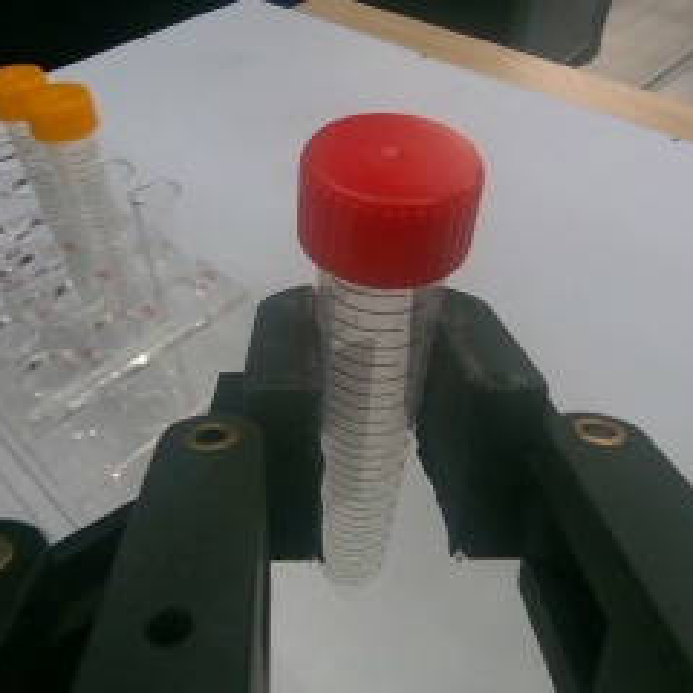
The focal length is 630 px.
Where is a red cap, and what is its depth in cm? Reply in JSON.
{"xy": [394, 171], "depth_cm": 6.2}
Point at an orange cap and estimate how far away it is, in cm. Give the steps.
Position in the image: (62, 114)
Edges: (27, 114), (96, 114)
Span in pixels = 96 − 27 = 69 px
True span ≈ 2.0 cm
Distance = focal length × true span / span in pixels = 630 × 2.0 / 69 = 18.3 cm
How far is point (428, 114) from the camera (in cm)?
43.5
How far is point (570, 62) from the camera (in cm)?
187.2
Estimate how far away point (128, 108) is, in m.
0.44
